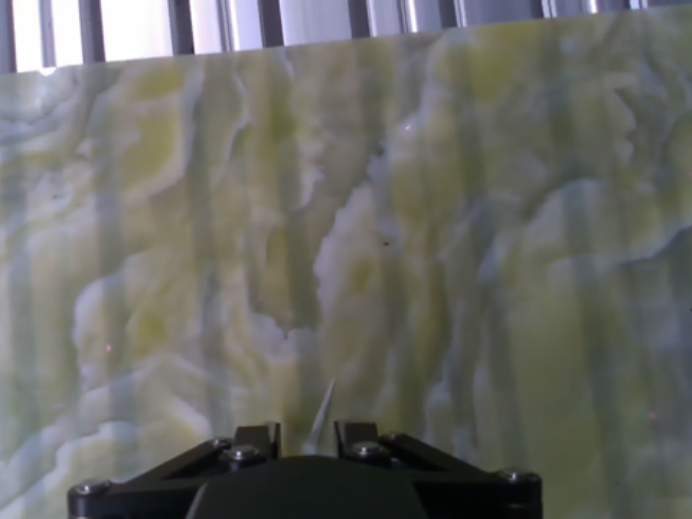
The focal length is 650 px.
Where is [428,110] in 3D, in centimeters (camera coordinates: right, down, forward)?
(3.6, -6.5, 28.6)

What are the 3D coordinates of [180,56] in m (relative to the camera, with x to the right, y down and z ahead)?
(-0.073, -0.090, 0.285)

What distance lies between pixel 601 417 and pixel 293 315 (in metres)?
0.134

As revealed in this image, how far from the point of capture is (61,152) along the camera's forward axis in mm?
280

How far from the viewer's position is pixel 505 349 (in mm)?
277

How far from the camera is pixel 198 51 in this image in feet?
0.945

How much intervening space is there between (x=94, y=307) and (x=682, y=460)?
252mm

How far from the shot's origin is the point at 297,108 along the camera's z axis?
28.4 cm

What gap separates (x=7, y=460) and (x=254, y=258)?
13.2 cm

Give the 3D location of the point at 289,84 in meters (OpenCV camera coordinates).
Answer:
(-0.025, -0.077, 0.285)

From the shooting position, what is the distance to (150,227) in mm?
278

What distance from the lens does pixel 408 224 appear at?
0.280 metres

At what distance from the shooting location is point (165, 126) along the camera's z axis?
0.282 metres

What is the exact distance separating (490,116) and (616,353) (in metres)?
0.113

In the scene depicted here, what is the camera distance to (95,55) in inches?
11.28

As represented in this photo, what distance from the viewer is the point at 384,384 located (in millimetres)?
274

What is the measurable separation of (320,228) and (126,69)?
0.111 metres

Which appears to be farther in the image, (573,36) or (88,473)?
(573,36)

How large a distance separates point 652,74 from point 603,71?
2.1cm
